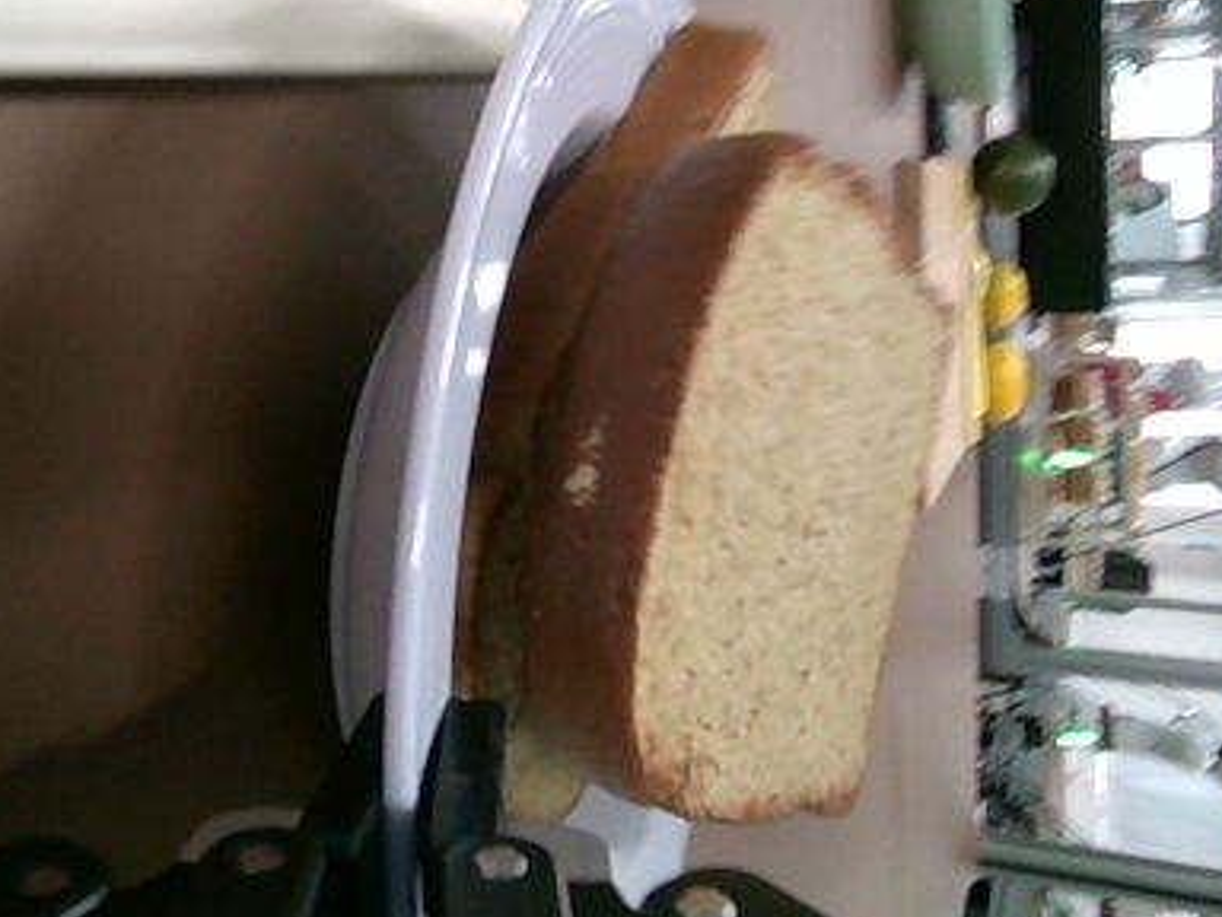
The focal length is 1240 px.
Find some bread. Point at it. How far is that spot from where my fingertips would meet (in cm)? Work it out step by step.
Where the fingertips would meet: at (425, 811), depth ≈ 16.4 cm
Bread: at (743, 412), depth ≈ 16.9 cm
Ahead = object depth - fingertip depth = 16.9 - 16.4 = 0.5 cm
Right of the fingertips ≈ 4.3 cm
Down from the fingertips ≈ -5.3 cm
Distance = √(ahead² + right² + down²) = √(0.5² + 4.3² + (-5.3)²) = 6.8 cm
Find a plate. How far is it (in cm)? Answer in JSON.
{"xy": [596, 27], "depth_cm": 18.3}
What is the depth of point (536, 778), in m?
0.168
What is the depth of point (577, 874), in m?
0.122
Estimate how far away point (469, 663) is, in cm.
15.6
